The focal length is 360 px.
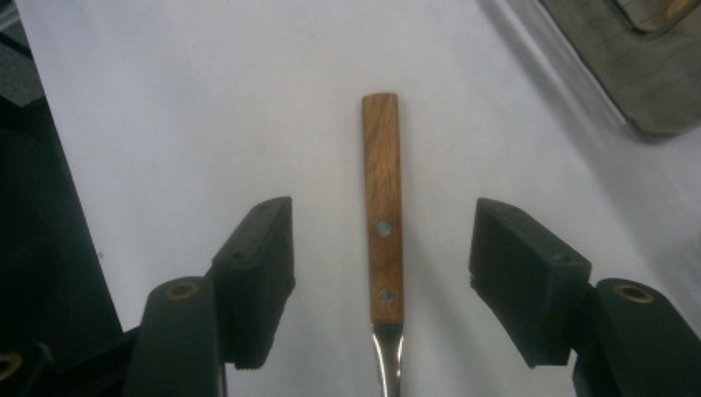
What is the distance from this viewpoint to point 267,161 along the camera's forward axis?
172mm

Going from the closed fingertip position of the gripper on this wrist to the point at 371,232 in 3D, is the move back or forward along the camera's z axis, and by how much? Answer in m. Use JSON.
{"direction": "forward", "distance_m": 0.037}

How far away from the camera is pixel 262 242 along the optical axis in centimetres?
7.8

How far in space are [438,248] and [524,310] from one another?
7.9 centimetres

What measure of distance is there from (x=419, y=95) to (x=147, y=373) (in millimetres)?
151

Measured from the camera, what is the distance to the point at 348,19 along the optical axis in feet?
0.587

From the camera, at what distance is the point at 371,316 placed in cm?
14.4

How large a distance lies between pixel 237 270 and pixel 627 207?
15.8 cm

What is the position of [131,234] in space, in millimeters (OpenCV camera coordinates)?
(-107, 17, 175)

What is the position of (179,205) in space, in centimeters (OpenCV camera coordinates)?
(-8.3, 0.4, 17.4)

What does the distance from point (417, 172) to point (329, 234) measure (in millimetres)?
48

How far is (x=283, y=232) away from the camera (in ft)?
0.310

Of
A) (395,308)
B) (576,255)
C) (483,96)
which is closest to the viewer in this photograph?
(576,255)

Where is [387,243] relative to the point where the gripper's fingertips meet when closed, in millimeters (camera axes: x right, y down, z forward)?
(7, 12, 34)

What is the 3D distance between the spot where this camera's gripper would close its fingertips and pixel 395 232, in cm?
3.7

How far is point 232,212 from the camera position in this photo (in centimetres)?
17.0

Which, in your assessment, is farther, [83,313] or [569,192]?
[83,313]

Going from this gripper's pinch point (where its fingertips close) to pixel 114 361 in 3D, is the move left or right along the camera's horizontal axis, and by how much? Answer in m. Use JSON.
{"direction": "left", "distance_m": 0.051}

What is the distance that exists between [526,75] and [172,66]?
0.176m

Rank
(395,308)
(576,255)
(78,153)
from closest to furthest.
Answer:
(576,255) < (395,308) < (78,153)

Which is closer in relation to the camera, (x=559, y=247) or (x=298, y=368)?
(x=559, y=247)

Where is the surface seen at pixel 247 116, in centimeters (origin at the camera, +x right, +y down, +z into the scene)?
(-5.1, -4.1, 17.7)

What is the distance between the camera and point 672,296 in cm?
14.1

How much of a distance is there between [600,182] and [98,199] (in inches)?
9.28

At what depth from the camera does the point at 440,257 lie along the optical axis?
155 mm

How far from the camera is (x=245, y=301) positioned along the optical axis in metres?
0.070
